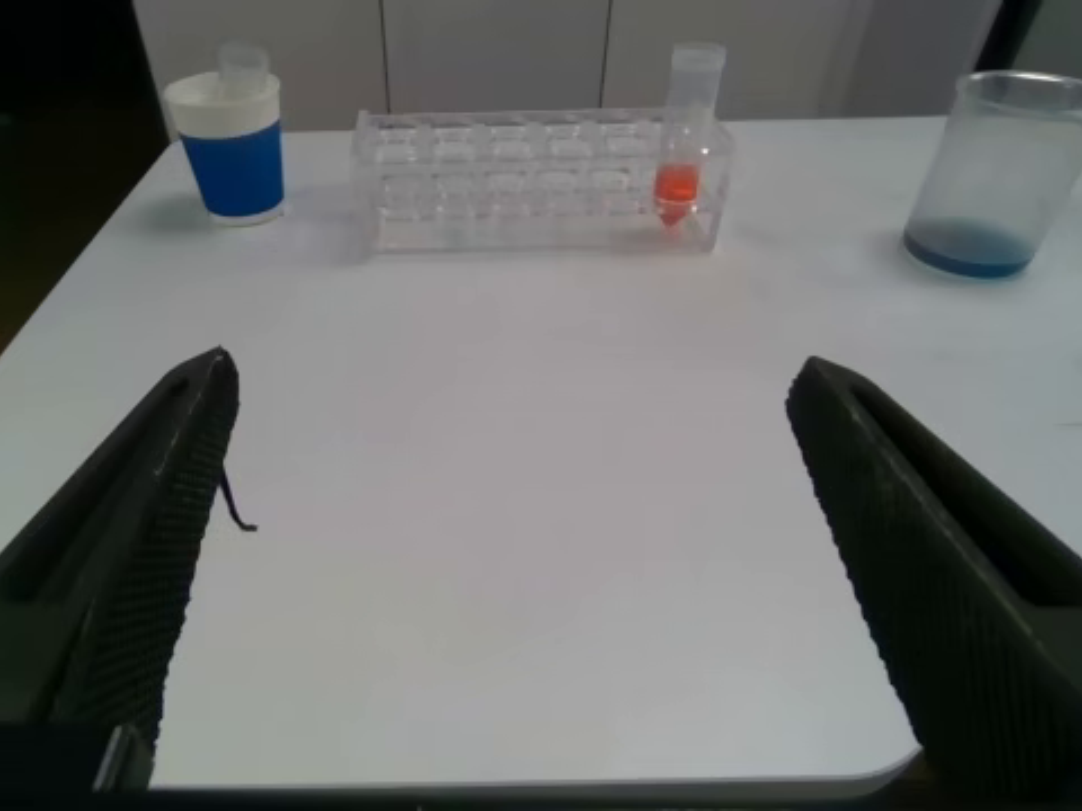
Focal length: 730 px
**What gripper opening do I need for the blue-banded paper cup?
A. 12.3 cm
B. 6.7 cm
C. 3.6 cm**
B. 6.7 cm

